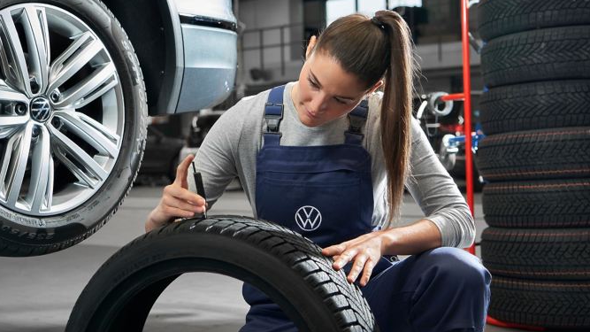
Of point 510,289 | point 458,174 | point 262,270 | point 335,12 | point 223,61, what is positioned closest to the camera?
point 262,270

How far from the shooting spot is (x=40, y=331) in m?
2.72

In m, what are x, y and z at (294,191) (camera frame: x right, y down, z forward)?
(0.00, 0.05, 1.50)

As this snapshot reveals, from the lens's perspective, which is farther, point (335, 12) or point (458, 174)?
point (335, 12)

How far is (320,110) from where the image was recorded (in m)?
1.46

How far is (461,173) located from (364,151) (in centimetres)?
833

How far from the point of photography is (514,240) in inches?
107

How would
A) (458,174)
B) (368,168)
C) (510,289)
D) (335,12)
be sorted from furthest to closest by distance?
(335,12) > (458,174) > (510,289) > (368,168)

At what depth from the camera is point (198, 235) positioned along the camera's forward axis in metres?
1.16

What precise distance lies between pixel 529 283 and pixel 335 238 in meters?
1.42

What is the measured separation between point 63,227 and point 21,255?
113 millimetres

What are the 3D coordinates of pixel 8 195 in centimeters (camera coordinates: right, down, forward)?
(-66, 7, 180)

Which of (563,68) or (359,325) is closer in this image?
(359,325)

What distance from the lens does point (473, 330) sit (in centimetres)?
143

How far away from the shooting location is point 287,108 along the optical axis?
159cm

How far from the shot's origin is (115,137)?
2.01 m

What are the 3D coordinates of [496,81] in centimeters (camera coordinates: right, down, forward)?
(73, -31, 279)

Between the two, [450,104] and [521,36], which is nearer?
[521,36]

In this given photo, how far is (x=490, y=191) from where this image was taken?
2803 millimetres

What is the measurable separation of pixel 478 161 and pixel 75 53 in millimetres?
1575

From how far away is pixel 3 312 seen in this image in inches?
121

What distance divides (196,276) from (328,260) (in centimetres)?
277

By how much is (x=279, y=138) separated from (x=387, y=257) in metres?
0.34
